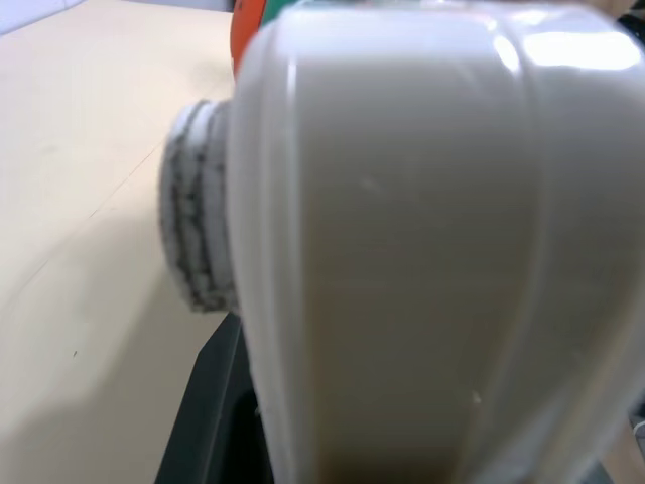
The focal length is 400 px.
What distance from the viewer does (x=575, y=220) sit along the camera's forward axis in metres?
0.06

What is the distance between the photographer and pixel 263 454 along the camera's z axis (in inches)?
2.49

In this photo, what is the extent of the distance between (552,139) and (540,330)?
2.8 cm

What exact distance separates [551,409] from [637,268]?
2.6 cm

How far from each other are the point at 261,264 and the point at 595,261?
1.87 inches

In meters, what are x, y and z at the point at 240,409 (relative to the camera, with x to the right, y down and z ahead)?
(-0.013, 0.027, 0.063)

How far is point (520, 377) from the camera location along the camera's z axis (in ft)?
0.20

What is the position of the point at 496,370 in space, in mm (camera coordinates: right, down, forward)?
(27, 20, 61)

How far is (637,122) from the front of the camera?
5.5 centimetres

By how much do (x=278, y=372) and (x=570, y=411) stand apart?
0.157 feet

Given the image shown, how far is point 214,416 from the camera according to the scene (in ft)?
0.20

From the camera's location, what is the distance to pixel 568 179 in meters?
0.05

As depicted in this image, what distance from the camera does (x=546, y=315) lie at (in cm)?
5.8

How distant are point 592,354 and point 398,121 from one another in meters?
0.05

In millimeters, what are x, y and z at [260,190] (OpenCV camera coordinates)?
(-8, -7, 55)

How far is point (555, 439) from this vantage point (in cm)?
6.6

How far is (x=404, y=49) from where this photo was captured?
0.187 ft
